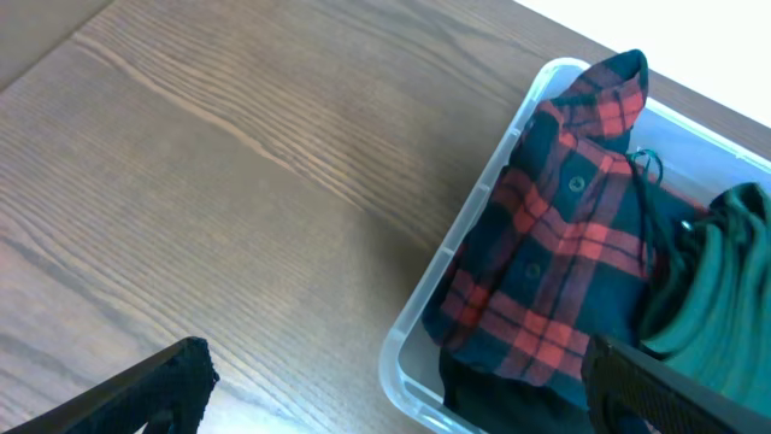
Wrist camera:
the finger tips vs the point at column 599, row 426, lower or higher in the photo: higher
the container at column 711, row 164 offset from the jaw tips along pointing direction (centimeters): 21
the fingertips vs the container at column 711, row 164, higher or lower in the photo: lower
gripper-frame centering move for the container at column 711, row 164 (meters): right: 0.24, down: 0.02
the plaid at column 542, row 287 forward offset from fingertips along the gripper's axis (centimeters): 13
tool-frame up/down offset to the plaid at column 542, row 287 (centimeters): down: 8
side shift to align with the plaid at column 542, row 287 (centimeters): right: 10
